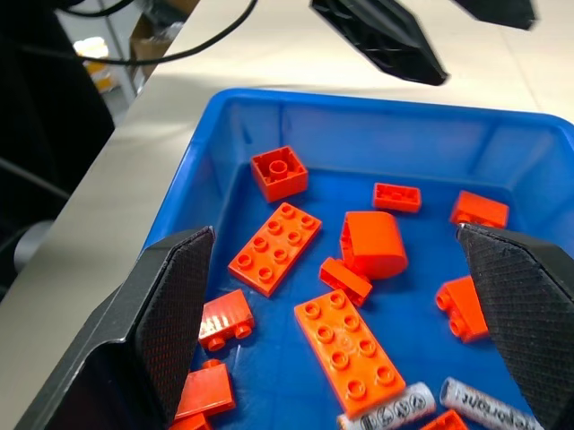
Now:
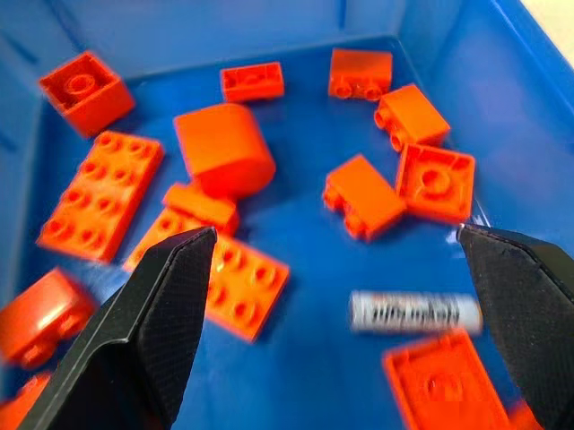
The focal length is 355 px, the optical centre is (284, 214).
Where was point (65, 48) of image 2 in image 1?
[271, 140]
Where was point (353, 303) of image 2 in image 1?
[449, 384]
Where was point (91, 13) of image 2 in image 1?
[303, 126]
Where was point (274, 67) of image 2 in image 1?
[415, 191]
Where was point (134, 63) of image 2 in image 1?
[313, 159]
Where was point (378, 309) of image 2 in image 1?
[468, 397]
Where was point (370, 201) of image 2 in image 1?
[476, 313]
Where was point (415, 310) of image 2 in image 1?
[498, 411]
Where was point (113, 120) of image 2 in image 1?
[289, 195]
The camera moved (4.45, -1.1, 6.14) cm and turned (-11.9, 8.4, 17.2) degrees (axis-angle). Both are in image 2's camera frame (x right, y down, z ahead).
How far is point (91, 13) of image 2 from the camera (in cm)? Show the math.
In image 1: (303, 126)
Lens distortion: small
Without the rotation = (303, 126) rotated by (11.9, -8.4, -17.2) degrees = (210, 48)
Disparity in x = 210 - 91 = 119 px
Pixels from centre = 210 - 284 = -74 px
Depth = (focal length * move right - pixels from centre * move ahead) / disparity = (355 * 4.45 - (-74) * 6.14) / 119 = (1579.75 - (-454.36)) / 119 = 2034.11 / 119 = 17.1 cm
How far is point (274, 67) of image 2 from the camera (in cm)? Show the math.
In image 1: (415, 191)
Lens distortion: small
Without the rotation = (415, 191) rotated by (11.9, -8.4, -17.2) degrees = (340, 87)
Disparity in x = 340 - 274 = 66 px
Pixels from centre = 340 - 284 = 56 px
Depth = (focal length * move right - pixels from centre * move ahead) / disparity = (355 * 4.45 - 56 * 6.14) / 66 = (1579.75 - 343.84) / 66 = 1235.91 / 66 = 18.7 cm
